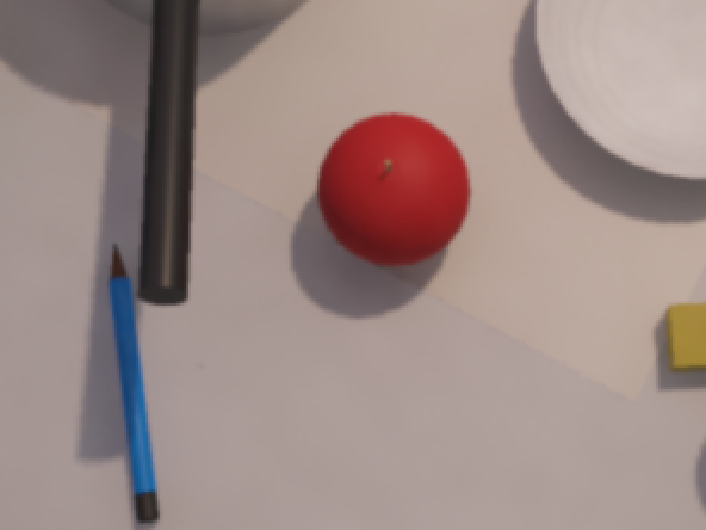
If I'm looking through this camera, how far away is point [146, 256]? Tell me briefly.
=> Point [146, 256] has a depth from the camera of 26 inches.
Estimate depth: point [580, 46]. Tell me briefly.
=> From where the picture was taken, point [580, 46] is about 31 inches away.
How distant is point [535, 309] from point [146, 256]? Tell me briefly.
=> Taking depth into account, point [146, 256] and point [535, 309] are 8 inches apart.
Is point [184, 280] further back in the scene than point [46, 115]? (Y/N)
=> N
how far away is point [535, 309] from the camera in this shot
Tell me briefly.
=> In this image, the depth of point [535, 309] is roughly 30 inches.
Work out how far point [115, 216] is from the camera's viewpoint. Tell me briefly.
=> Point [115, 216] is at a depth of 31 inches.
